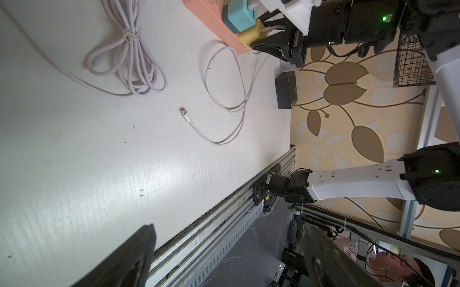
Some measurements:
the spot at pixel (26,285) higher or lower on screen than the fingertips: lower
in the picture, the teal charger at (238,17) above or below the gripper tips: above
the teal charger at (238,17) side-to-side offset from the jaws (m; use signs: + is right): 0.016
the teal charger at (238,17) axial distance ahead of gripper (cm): 25.7
